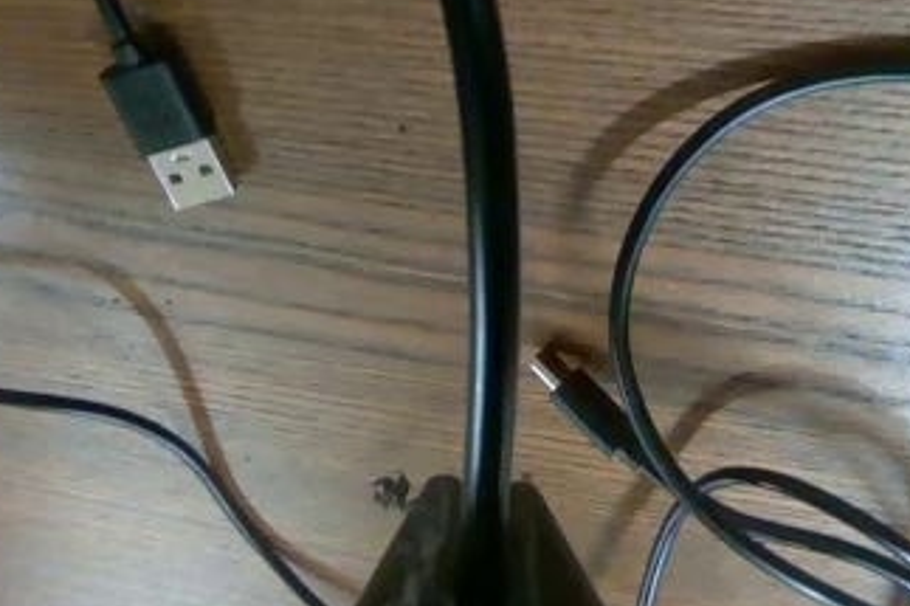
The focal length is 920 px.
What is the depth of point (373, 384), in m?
0.193
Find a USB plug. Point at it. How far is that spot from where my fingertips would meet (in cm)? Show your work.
Where the fingertips would meet: at (489, 525), depth ≈ 9.5 cm
USB plug: at (164, 108), depth ≈ 16.0 cm
Ahead = object depth - fingertip depth = 16.0 - 9.5 = 6.5 cm
Right of the fingertips ≈ -5.7 cm
Down from the fingertips ≈ -4.9 cm
Straight-line distance = √(ahead² + right² + down²) = √(6.5² + (-5.7)² + (-4.9)²) = 9.9 cm
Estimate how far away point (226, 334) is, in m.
0.195
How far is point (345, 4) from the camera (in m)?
0.149
